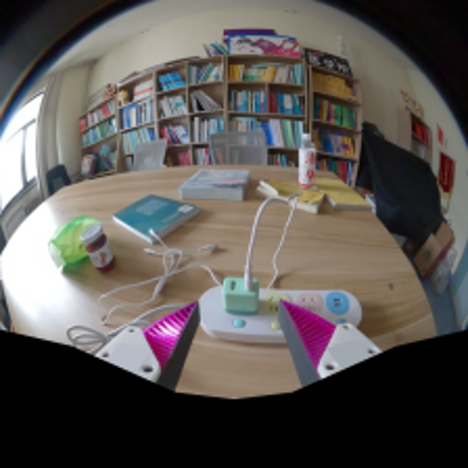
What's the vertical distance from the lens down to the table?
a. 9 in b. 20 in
a. 9 in
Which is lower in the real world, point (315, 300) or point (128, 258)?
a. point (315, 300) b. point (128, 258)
b. point (128, 258)
